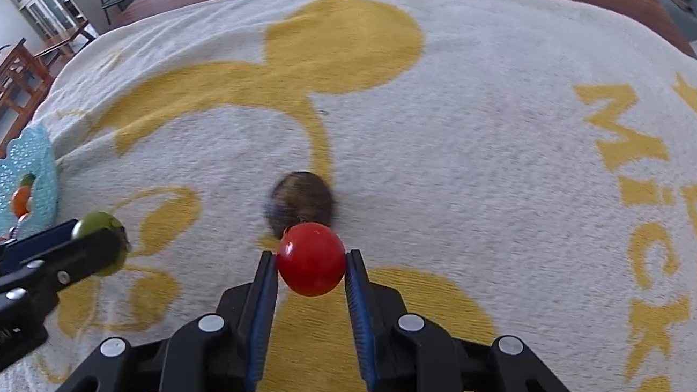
Question: From this vantage point, how far off is the green tomato at pixel (98,220)?
Answer: Around 0.146 m

Question: Is the width of the red cherry tomato at pixel (309,257) above 0.06 m? (Y/N)
Answer: N

Question: How distant is the dark brown wrinkled fruit at pixel (301,196) from the green tomato at pixel (98,220)?
Answer: Around 0.110 m

Question: Distance of the dark brown wrinkled fruit at pixel (301,196) from the lens?
Answer: Around 0.173 m

